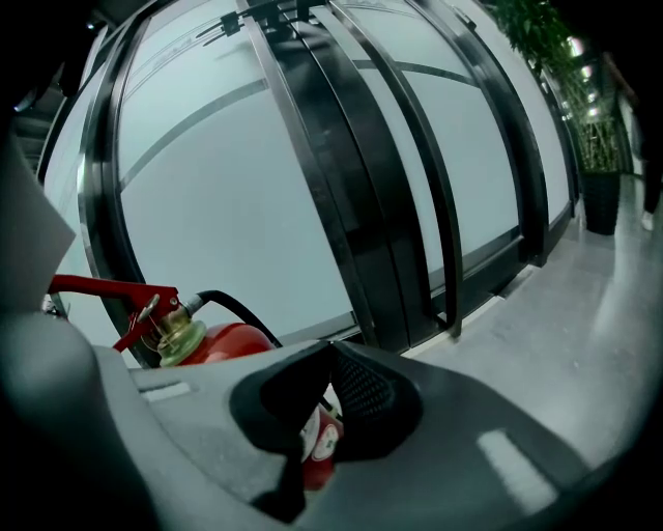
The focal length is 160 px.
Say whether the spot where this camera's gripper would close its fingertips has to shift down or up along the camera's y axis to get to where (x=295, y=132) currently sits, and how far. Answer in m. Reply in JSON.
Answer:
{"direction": "up", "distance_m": 0.277}

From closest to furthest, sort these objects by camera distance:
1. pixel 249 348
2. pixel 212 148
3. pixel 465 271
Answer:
pixel 249 348
pixel 212 148
pixel 465 271

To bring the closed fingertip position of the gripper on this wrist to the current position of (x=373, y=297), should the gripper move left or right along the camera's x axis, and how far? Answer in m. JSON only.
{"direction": "right", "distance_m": 0.113}

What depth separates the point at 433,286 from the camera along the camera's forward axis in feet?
1.377

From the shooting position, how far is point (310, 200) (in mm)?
324

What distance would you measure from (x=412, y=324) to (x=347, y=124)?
0.562 meters

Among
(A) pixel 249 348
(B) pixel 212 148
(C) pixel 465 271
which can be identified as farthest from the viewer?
(C) pixel 465 271

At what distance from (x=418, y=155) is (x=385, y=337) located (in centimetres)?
51.3

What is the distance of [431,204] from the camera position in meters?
0.358

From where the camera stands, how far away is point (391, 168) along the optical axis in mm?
320

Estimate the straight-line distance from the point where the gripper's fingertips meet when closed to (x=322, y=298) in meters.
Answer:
0.275

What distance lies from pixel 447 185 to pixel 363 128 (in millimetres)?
225

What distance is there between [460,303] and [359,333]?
0.284 metres

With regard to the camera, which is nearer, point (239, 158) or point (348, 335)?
point (239, 158)

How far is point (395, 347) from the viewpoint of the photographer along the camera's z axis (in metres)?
0.447

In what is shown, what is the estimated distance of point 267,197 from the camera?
311mm

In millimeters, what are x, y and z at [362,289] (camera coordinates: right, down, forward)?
(57, 48, 294)

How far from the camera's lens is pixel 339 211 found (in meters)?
0.332

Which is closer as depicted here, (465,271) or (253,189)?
(253,189)

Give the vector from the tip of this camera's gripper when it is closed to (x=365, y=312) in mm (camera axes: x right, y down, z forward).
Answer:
(75, 46, 206)

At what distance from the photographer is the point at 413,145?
31.5 centimetres

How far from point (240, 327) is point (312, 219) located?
26.4 cm

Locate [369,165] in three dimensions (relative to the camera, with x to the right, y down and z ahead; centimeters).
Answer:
(8.3, -22.4, 31.3)

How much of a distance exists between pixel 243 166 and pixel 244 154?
0.030 metres

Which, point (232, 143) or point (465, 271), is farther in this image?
point (465, 271)

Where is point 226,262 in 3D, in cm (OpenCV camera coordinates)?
(-25.3, -0.5, 33.1)

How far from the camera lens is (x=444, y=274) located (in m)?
0.348
